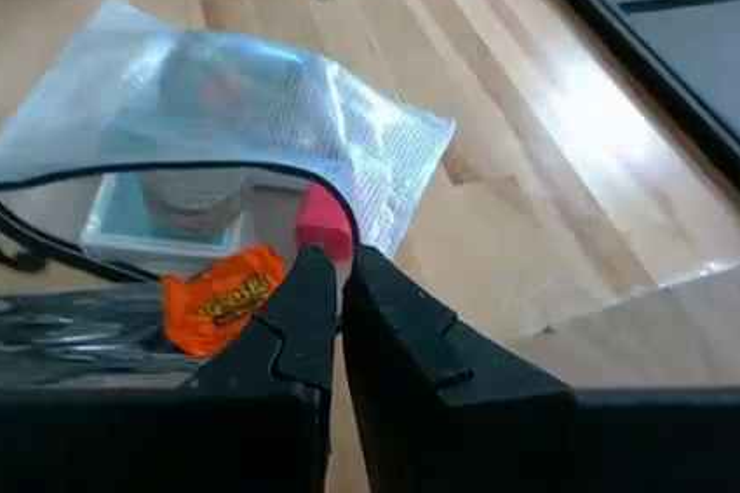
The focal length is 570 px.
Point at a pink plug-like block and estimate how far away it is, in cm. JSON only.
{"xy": [321, 220], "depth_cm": 31.9}
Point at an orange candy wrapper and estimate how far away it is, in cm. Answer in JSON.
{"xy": [213, 300], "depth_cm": 31.2}
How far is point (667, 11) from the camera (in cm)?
210.8
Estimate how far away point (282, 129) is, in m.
0.356
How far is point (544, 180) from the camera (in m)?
0.397
